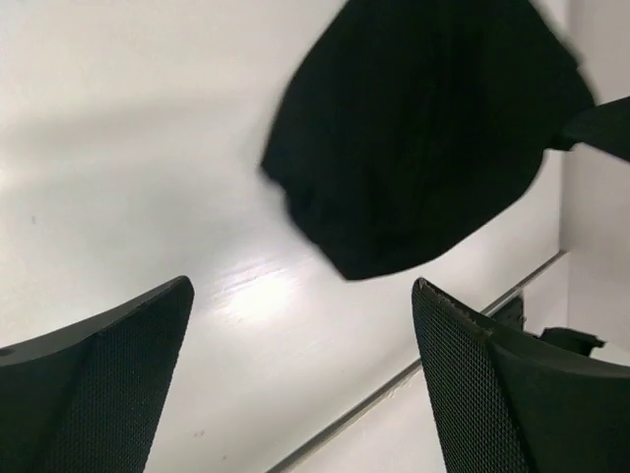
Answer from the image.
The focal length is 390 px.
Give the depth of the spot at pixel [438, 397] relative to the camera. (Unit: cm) 11.5cm.
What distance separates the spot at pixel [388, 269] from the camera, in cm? 42.9cm.
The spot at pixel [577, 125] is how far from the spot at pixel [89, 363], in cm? 30.9cm.
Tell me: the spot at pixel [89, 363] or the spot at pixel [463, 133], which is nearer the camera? The spot at pixel [89, 363].
